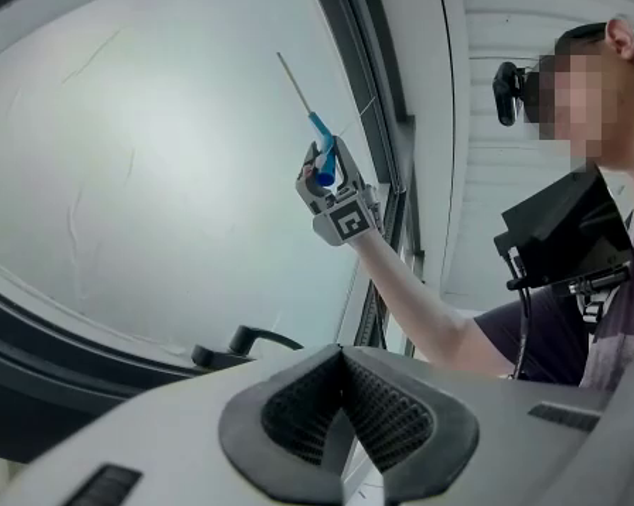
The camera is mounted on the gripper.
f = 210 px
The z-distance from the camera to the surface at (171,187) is 20.7 cm.
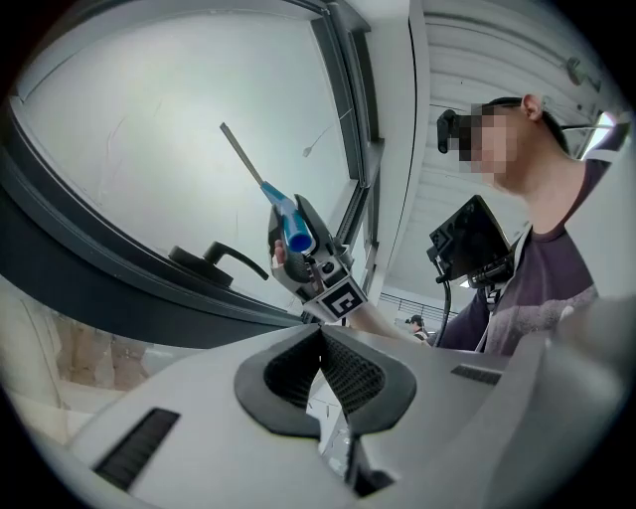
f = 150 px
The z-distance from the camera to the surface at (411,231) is 218.7 cm.
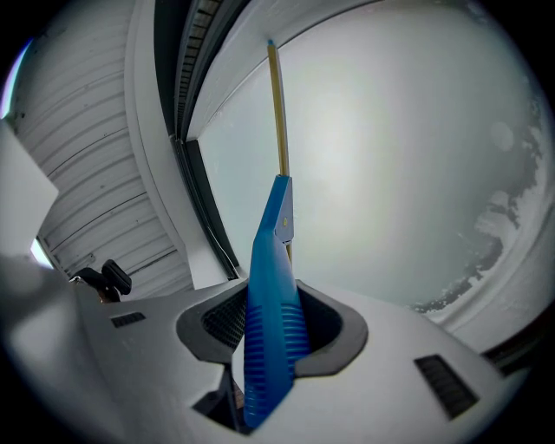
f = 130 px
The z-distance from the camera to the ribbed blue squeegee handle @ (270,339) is 5.9 cm.
